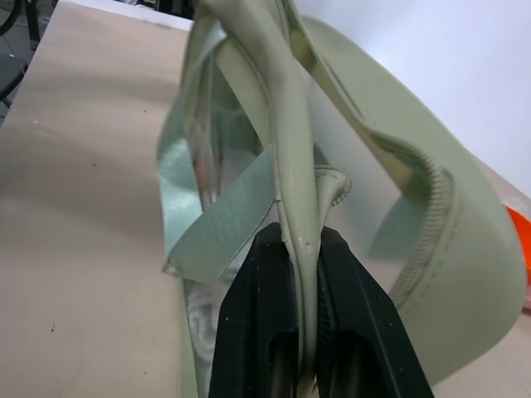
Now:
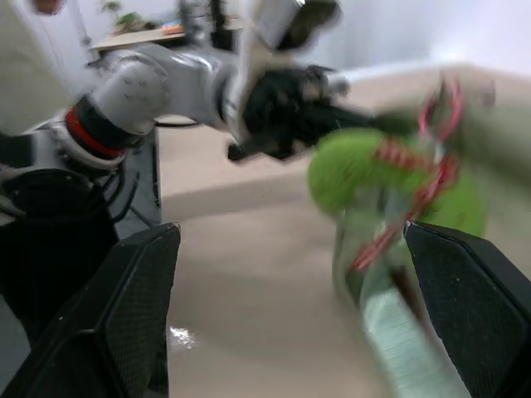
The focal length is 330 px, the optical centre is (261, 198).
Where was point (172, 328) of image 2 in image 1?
out of view
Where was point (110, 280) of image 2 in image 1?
on the gripper
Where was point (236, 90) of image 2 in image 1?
out of view
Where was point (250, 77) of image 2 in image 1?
out of view
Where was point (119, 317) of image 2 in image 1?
on the gripper
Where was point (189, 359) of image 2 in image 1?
out of view
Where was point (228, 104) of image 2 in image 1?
out of view
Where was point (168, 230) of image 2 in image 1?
on the gripper
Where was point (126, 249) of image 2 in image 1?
on the gripper
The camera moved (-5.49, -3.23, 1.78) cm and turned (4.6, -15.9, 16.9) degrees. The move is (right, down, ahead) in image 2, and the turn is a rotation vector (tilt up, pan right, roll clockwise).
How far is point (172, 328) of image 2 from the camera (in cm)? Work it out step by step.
Match in image 1: out of view, so can't triangulate
Estimated depth ≈ 25.4 cm
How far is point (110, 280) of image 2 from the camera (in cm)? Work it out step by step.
Match in image 1: it moves with the camera, so can't triangulate
Estimated depth ≈ 6.5 cm
